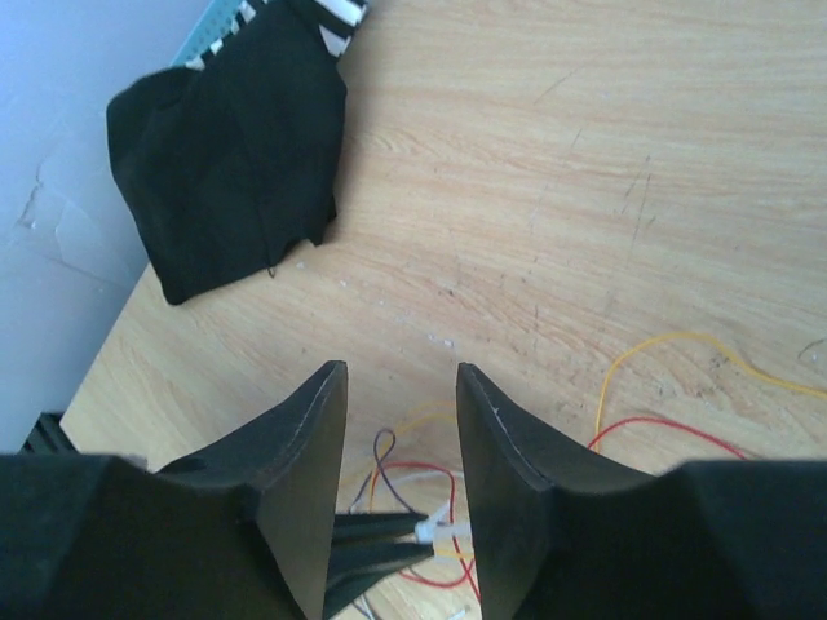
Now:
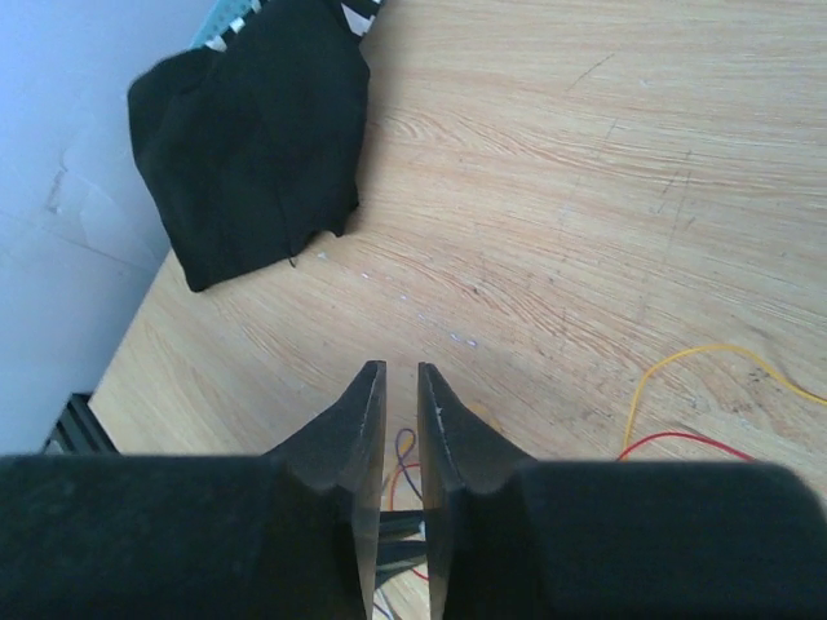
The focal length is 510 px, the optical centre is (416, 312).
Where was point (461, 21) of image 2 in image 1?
[434, 42]
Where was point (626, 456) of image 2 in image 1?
[599, 443]
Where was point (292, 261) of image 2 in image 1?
[271, 271]
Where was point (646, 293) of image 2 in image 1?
[613, 289]
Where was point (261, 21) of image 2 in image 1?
[240, 42]
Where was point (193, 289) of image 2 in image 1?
[170, 303]
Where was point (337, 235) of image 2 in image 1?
[316, 245]
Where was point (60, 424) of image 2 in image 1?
[28, 445]
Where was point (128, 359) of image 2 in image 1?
[102, 376]
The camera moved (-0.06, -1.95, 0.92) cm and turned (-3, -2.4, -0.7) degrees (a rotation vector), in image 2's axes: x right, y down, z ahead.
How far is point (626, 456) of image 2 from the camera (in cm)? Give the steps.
Same point in image 1: (599, 443)
Lens distortion: small
With the camera's turn undone = (599, 443) rotated by (3, 2.4, 0.7) degrees = (620, 419)
Parallax in y = 419 - 456 = -37 px
Pixels from centre = 419 - 312 = 107 px
Depth = (focal length · move down - pixels from centre · move ahead) / parallax = (510 · (-1.95) - 107 · 0.92) / (-37) = (-994.5 - 98.44) / (-37) = -1092.94 / (-37) = 29.5 cm
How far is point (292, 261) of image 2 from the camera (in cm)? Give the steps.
Same point in image 1: (271, 271)
Lens distortion: small
With the camera's turn undone = (271, 271) rotated by (3, 2.4, 0.7) degrees = (294, 243)
Parallax in y = 243 - 261 = -18 px
Pixels from centre = 243 - 312 = -69 px
Depth = (focal length · move down - pixels from centre · move ahead) / parallax = (510 · (-1.95) - (-69) · 0.92) / (-18) = (-994.5 - (-63.48)) / (-18) = -931.02 / (-18) = 51.7 cm
